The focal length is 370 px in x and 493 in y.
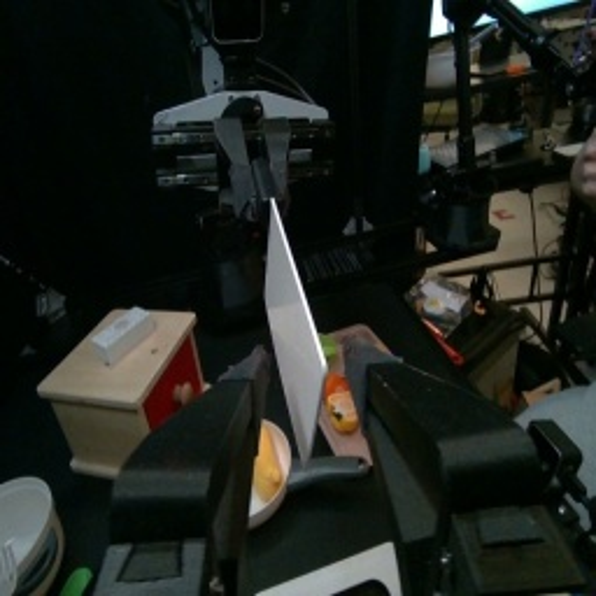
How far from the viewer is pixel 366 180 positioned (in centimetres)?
89.9

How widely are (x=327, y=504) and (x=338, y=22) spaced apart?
701 millimetres

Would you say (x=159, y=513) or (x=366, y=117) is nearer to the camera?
(x=159, y=513)

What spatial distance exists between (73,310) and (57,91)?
13.94 inches

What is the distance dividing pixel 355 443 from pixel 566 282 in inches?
53.99

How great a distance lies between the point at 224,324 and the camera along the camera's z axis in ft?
2.327

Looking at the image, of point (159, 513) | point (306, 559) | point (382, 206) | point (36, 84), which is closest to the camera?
point (159, 513)

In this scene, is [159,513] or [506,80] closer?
[159,513]

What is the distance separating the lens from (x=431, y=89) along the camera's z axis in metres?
0.906

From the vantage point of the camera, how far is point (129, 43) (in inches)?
28.05

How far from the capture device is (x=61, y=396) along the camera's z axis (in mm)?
445

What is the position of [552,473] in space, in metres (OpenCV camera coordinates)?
(0.268, 0.137, 0.381)

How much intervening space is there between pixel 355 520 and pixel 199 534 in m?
0.381

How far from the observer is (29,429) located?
1.903ft

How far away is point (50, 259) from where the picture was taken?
0.806 meters

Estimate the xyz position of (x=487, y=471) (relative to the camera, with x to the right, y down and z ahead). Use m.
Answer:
(0.037, 0.025, 0.071)

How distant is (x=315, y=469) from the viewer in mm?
417
